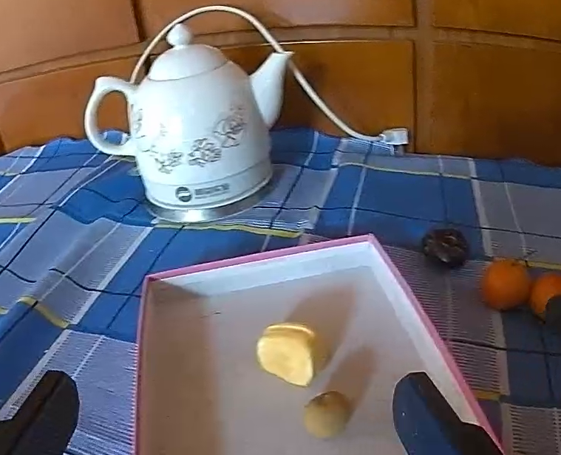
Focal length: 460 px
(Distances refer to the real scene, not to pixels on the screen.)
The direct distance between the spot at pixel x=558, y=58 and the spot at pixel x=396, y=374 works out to 47.2 cm.
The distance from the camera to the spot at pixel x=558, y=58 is 48.2 cm.
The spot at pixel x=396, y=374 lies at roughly 28.3 cm from the camera.
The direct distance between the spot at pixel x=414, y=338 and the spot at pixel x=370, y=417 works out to 7.0 cm.
